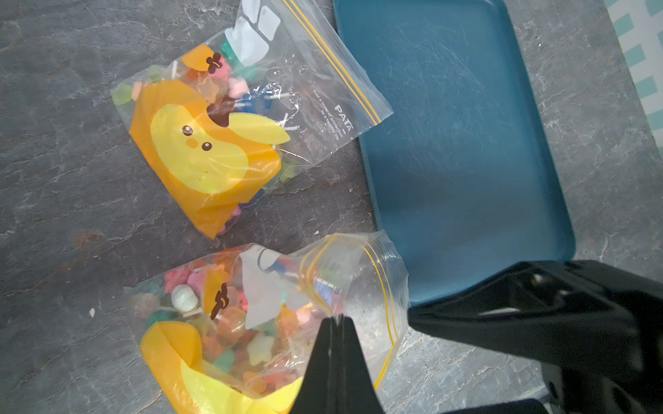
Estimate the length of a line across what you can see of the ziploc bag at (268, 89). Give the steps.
Actual span: about 19.7 cm
Opposite edges: (154, 169), (339, 40)
Apparent span = sqrt((339 - 154)^2 + (169 - 40)^2) = 226 px
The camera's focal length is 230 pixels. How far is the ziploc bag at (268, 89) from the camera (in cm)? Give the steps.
Depth = focal length * actual span / apparent span = 230 * 19.7 / 226 = 20.0 cm
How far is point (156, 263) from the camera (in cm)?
20.7
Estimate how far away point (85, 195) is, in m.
0.203
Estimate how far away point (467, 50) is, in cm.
32.6
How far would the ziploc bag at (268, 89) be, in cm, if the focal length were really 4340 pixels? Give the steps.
Depth = focal length * actual span / apparent span = 4340 * 19.7 / 226 = 378.3 cm
